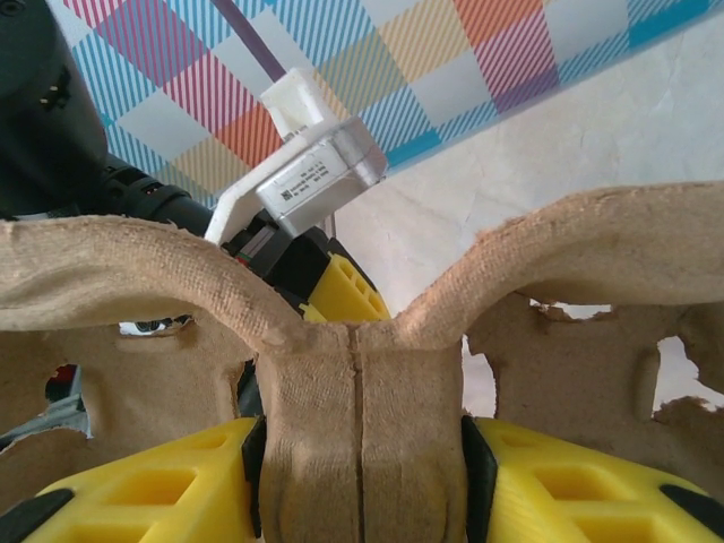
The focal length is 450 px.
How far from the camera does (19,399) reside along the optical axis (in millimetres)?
90

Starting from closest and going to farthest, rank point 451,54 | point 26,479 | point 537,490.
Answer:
point 537,490 < point 26,479 < point 451,54

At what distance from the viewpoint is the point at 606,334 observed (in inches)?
3.49

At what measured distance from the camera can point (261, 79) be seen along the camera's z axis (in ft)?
1.781

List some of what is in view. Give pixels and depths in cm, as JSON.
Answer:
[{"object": "carrier", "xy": [362, 386], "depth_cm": 6.9}]

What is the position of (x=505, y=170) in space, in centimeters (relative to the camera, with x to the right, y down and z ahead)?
(17.7, -12.3, 53.0)

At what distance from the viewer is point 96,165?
0.551 feet

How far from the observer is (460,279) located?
65mm

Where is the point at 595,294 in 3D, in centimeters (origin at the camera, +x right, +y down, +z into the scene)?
(4.4, 0.4, 8.1)

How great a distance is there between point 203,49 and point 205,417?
20.33 inches

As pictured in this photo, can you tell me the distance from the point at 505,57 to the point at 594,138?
0.533 feet

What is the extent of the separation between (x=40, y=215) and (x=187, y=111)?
1.483ft

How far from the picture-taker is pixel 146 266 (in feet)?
0.214

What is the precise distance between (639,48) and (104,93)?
2.084ft

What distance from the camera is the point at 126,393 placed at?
95 mm

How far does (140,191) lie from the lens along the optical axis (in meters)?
0.195

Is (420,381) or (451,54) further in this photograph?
(451,54)

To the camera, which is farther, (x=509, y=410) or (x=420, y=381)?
(x=509, y=410)
